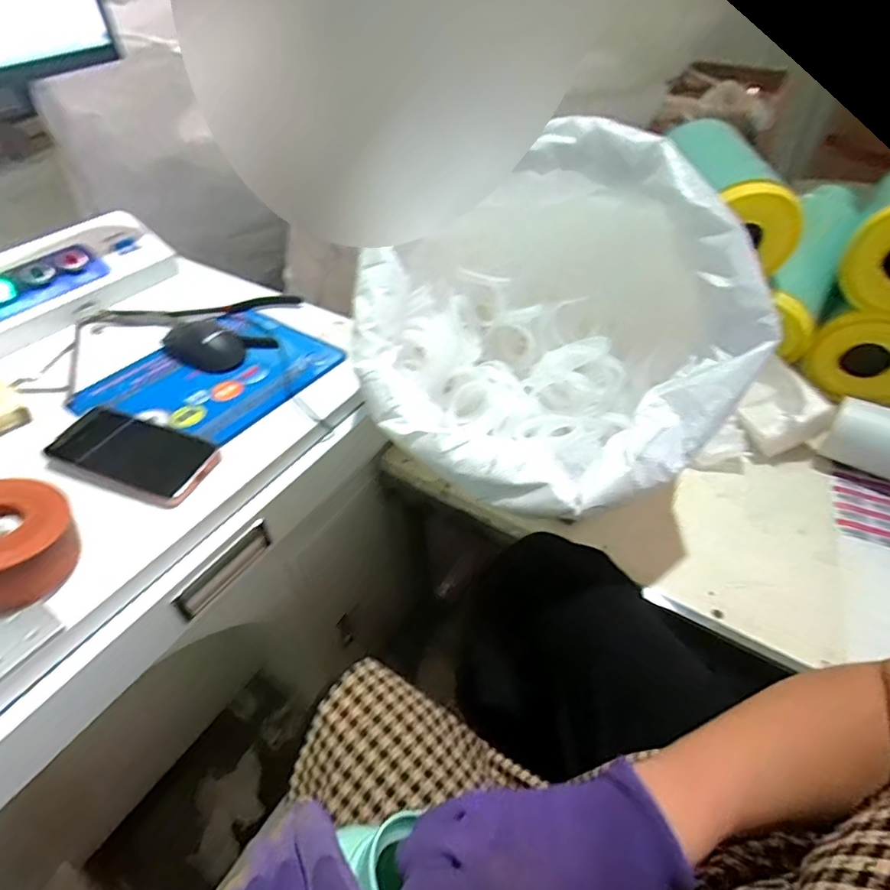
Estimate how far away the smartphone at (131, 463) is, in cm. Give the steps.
Edge pixels: (61, 432), (203, 479)
Actual size across the view ≈ 14.9 cm
Apparent size = √((203 − 61)² + (479 − 432)²) = 150 px
Focal length ≈ 540 px
Distance from the camera = focal length × actual size / apparent size = 540 × 14.9 / 150 = 53.6 cm
